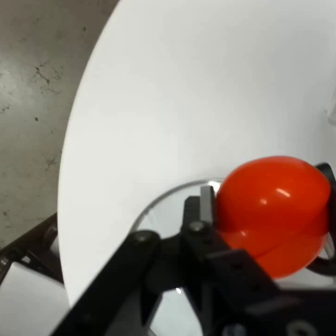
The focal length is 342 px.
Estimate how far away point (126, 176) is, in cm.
39.7
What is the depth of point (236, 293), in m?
0.09
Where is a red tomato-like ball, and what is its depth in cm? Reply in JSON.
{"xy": [273, 210], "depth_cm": 14.8}
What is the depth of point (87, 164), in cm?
40.3
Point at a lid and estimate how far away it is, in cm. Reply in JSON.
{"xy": [163, 210], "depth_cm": 39.6}
